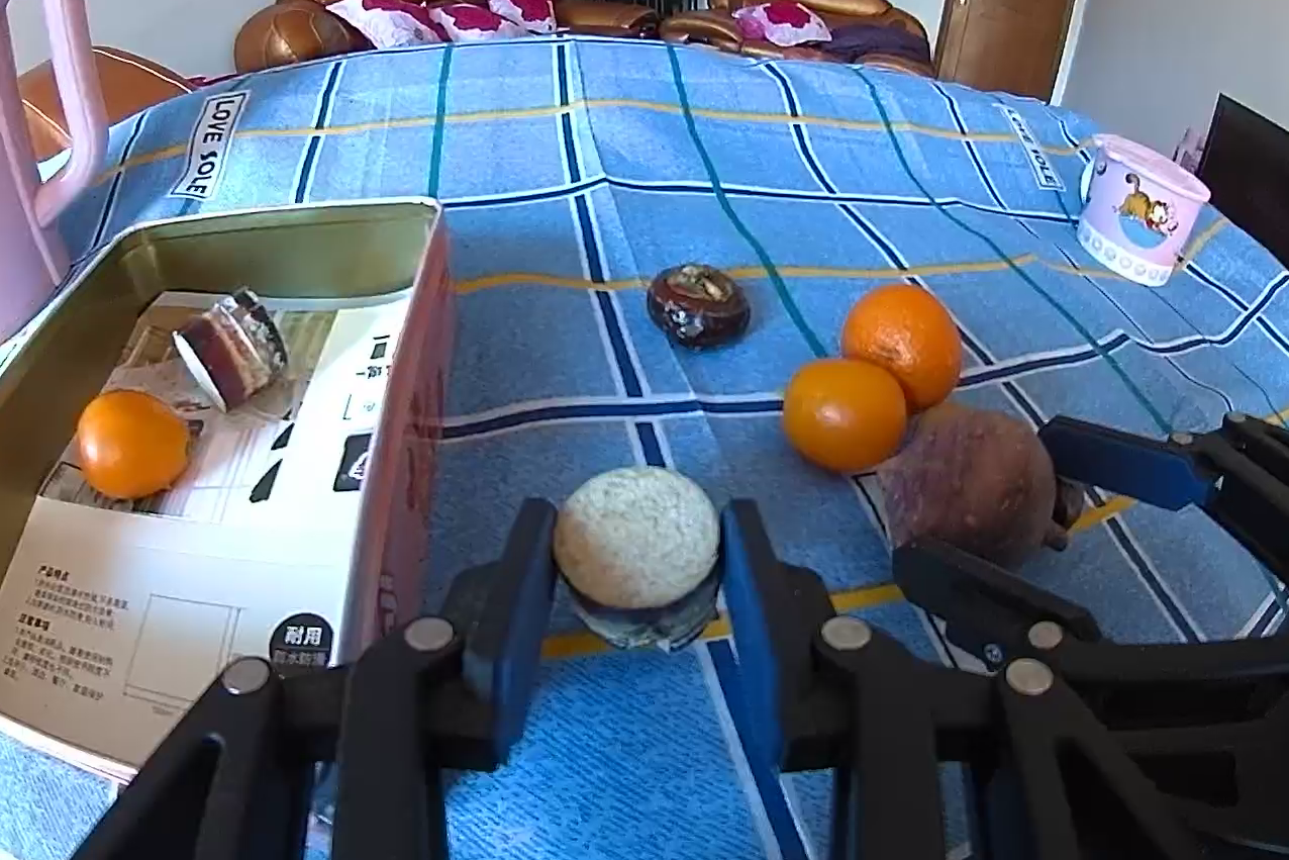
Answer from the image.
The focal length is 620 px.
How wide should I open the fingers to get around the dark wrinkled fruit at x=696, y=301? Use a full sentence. Side to side, the width of the dark wrinkled fruit at x=696, y=301 is about 1.4 inches.
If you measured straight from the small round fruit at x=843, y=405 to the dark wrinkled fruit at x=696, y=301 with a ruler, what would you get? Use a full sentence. The segment joining the small round fruit at x=843, y=405 and the dark wrinkled fruit at x=696, y=301 has a length of 2.9 inches.
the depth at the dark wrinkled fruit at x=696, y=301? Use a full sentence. The depth at the dark wrinkled fruit at x=696, y=301 is 8.9 inches.
